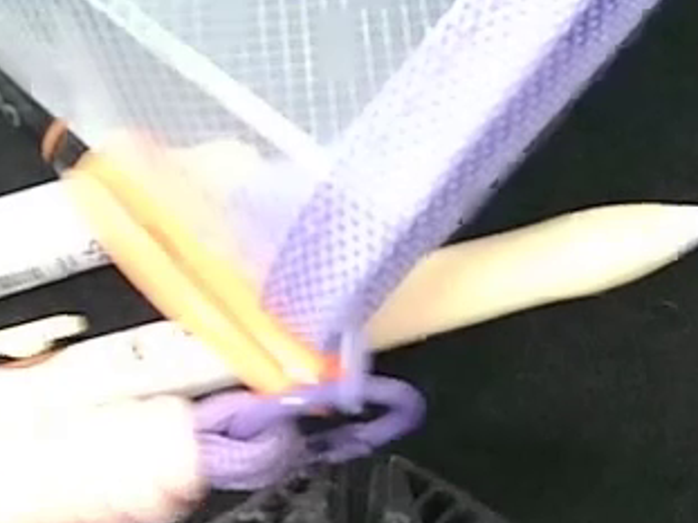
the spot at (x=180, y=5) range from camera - 6.0 inches.
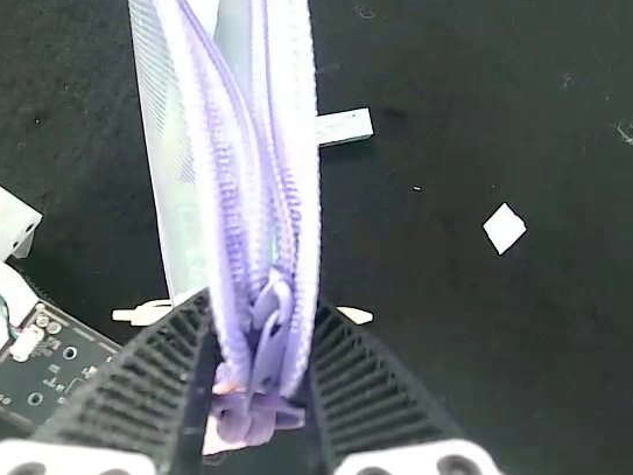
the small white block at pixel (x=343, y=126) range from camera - 11.9 inches.
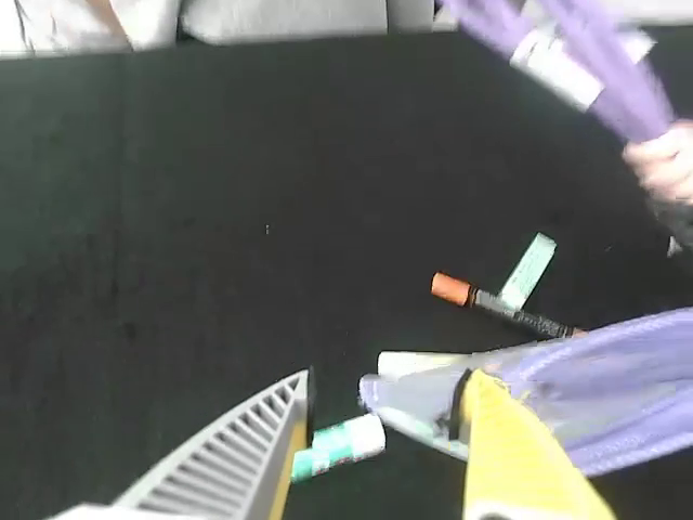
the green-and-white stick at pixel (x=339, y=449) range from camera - 12.0 inches.
